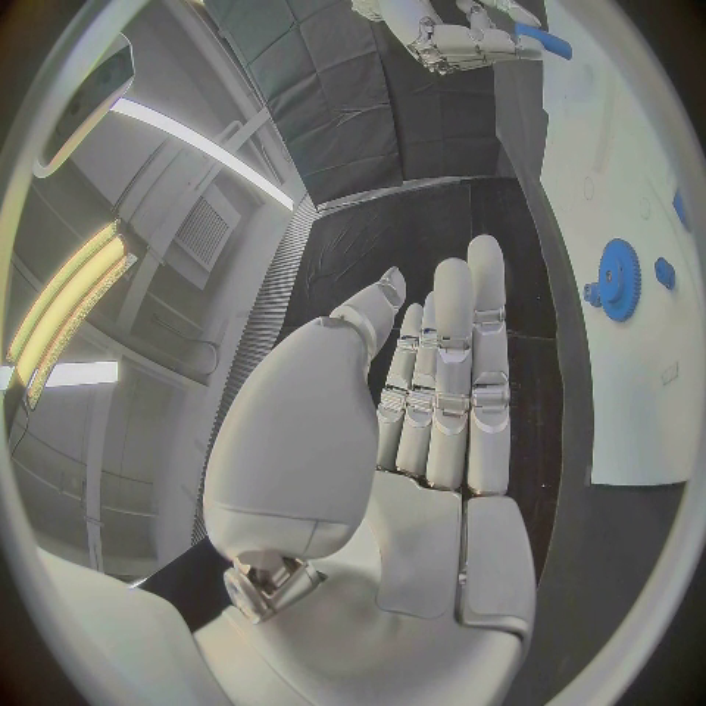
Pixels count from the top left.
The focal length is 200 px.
distant one of point (190, 441), point (211, 281) = point (211, 281)
point (391, 224) distance from lens (feet) = 3.5
point (191, 236) camera distance (feet) = 4.1
